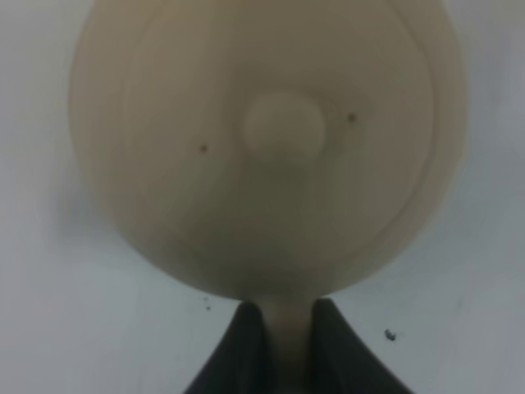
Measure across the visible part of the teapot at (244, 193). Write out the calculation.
Real span ≈ 11.0 cm
Endpoints: (93, 193), (445, 193)
Apparent span = 445 - 93 = 352 px
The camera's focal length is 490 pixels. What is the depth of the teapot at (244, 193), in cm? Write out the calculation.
Depth = focal length × real span / apparent span = 490 × 11.0 / 352 = 15.3 cm
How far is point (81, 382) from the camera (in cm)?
16.4
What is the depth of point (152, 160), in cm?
14.5
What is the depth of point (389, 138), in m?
0.15
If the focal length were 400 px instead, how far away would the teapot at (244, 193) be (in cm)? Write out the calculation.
Depth = focal length × real span / apparent span = 400 × 11.0 / 352 = 12.5 cm
